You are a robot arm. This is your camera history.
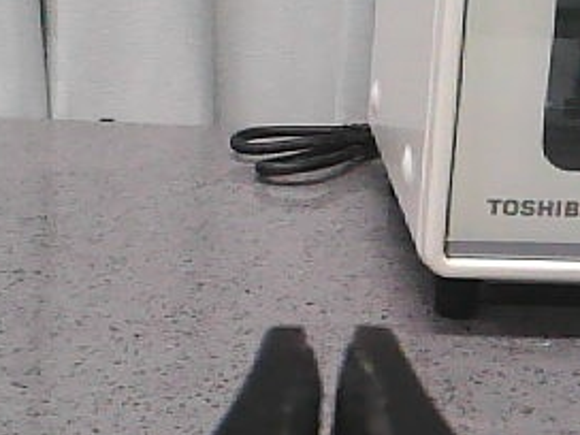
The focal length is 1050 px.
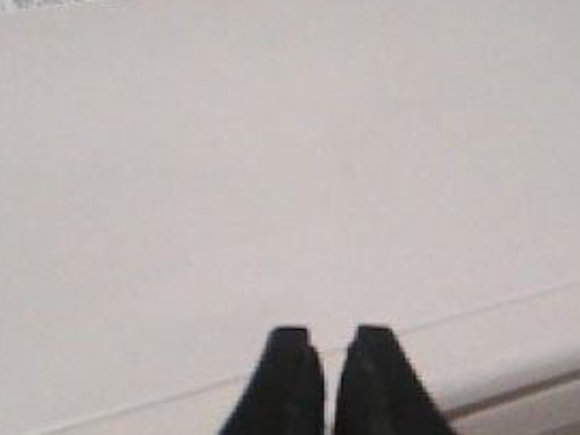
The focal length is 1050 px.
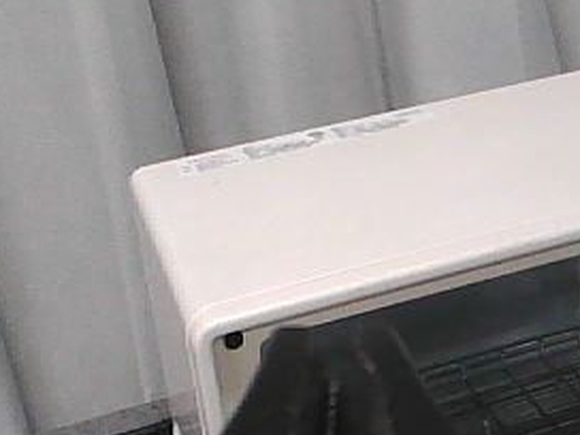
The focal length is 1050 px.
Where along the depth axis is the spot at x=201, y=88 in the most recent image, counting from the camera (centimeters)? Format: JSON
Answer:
{"estimate_cm": 71.9}
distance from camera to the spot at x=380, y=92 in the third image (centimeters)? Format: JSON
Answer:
{"estimate_cm": 76.2}
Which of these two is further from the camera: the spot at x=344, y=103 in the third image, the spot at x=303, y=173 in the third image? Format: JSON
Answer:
{"estimate": "spot at x=344, y=103 in the third image"}
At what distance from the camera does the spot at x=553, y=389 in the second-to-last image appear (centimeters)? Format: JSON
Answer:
{"estimate_cm": 17.0}
